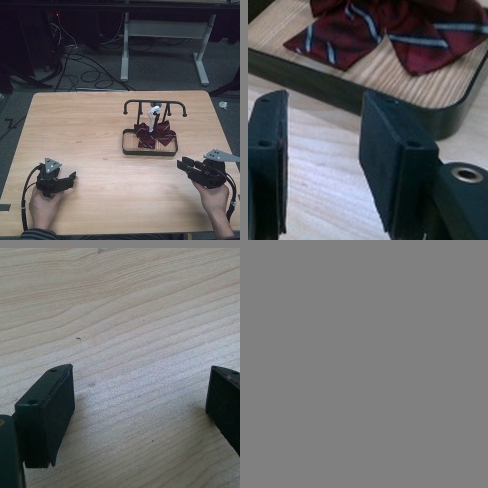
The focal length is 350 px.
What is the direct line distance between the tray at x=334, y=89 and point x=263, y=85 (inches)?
2.8 in
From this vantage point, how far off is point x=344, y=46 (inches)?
10.0 in
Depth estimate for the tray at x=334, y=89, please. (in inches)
8.7 in
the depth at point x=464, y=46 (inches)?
9.2 in
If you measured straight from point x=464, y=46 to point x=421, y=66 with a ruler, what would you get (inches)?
1.1 in
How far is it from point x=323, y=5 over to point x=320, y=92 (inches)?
3.5 in
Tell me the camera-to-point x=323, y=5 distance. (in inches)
11.0 in
